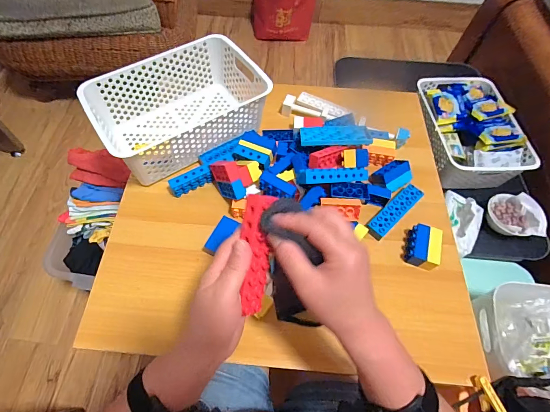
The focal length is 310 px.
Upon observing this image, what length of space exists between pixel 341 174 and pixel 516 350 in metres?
0.390

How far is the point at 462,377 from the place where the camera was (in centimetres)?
48.0

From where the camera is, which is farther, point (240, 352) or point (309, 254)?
point (240, 352)

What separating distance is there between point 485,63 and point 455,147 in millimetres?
524

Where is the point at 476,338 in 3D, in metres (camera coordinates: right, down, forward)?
(0.298, 0.198, 0.496)

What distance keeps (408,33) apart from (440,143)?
1304 millimetres

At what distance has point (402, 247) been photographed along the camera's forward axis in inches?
22.17

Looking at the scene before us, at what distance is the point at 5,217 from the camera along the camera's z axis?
41.11 inches

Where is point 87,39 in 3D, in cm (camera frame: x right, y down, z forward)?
(-68.7, -60.5, 107.9)

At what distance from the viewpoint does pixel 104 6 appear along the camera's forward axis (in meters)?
1.008

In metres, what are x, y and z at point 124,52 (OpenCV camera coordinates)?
(-0.565, -0.573, 1.119)

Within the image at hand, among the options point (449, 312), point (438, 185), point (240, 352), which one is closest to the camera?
point (240, 352)

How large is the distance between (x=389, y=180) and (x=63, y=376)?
3.258 ft

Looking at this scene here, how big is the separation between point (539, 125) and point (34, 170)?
1.653 meters

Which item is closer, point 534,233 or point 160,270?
point 160,270

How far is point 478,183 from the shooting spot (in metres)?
0.857

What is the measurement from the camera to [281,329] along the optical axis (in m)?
0.462

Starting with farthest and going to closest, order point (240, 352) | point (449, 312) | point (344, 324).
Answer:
point (449, 312), point (240, 352), point (344, 324)

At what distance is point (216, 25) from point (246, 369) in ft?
5.927

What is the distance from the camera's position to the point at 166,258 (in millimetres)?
503

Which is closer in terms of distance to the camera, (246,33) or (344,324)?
(344,324)

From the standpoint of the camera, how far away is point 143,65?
58.9 cm

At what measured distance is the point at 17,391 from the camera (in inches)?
31.21
